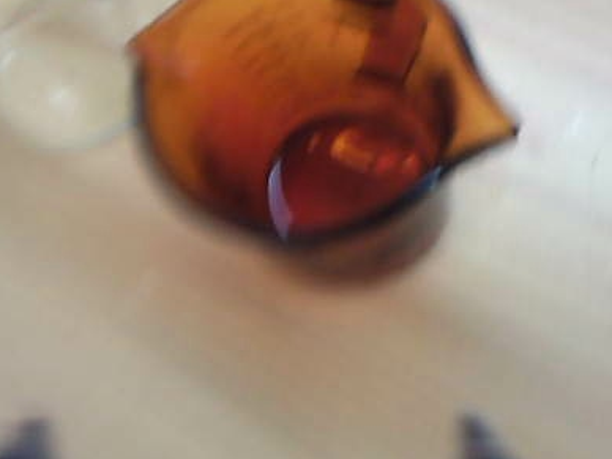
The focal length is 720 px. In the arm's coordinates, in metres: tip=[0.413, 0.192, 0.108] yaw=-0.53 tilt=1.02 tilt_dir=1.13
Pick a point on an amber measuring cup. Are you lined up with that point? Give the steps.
Amber measuring cup: at (322, 54)
Spot straight below the gripper: (330, 458)
Offset right in the picture ≈ 0.004 m
Offset up in the picture ≈ 0.071 m
Picture right, in the arm's axes = (cos(yaw), sin(yaw)) = (cos(-0.53), sin(-0.53)) = (0.863, -0.506)
Picture up, in the arm's axes = (-sin(yaw), cos(yaw)) = (0.506, 0.863)
Move = offset right * picture right + offset up * picture up = 0.004 * (0.863, -0.506) + 0.071 * (0.506, 0.863) = (0.039, 0.059) m
Target = tip + move = (0.413, 0.192) + (0.039, 0.059) = (0.452, 0.251) m
Length of the move = sqrt(0.039^2 + 0.059^2) = 0.071 m
Lined up (within 0.02 m)? 0.071 >= 0.02, so no
